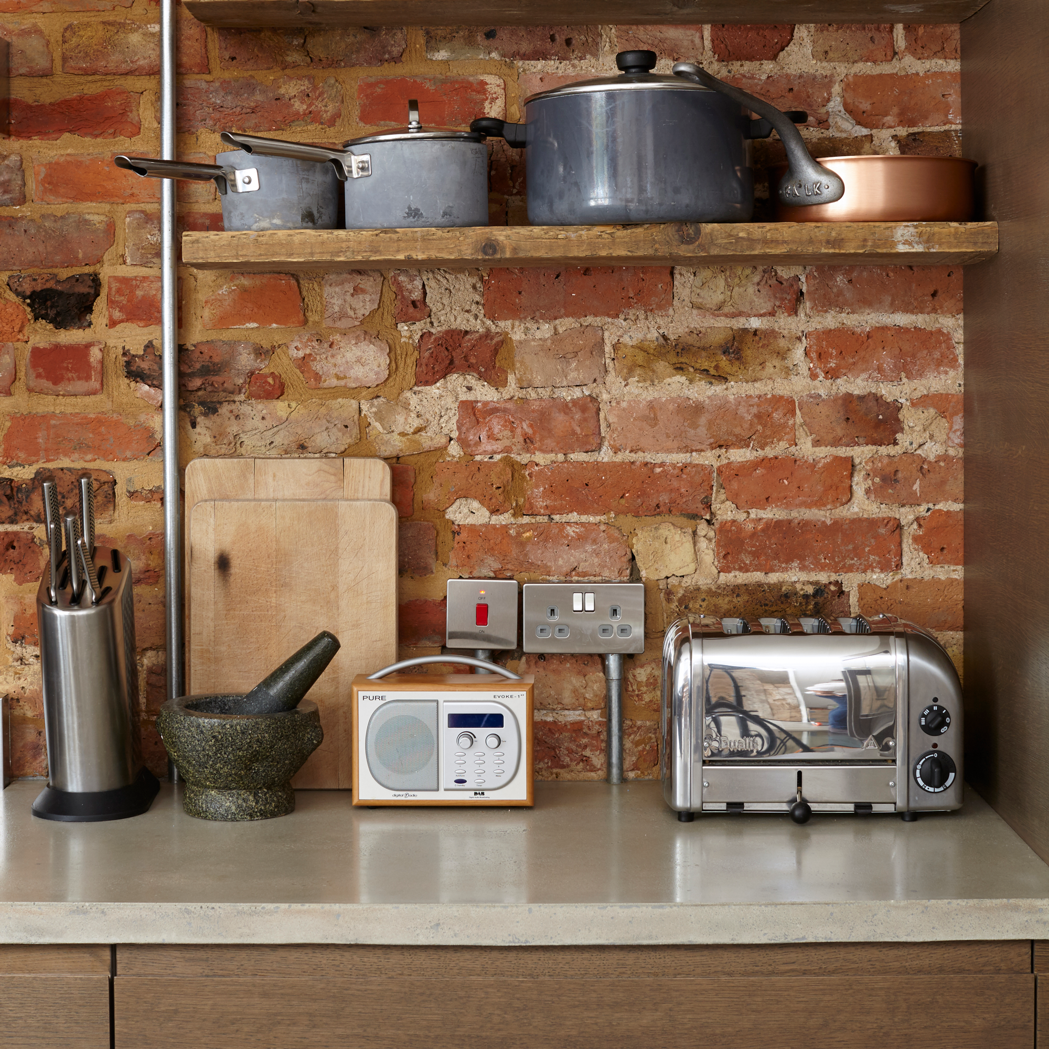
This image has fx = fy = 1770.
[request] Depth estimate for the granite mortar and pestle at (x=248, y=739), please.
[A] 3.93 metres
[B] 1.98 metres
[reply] B
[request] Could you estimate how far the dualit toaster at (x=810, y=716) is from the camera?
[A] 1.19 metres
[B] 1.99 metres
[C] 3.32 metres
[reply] B
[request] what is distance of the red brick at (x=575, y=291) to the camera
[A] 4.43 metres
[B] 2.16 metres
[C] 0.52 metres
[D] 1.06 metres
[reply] B
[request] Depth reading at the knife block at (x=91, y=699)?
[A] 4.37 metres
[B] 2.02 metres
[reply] B
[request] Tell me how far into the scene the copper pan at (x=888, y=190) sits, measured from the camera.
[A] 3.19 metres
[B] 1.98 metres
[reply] B
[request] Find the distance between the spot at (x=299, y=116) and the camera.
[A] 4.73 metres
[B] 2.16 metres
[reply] B
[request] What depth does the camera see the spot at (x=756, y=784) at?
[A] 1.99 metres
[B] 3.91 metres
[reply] A
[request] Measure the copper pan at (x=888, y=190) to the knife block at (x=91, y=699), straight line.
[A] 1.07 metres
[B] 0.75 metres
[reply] A
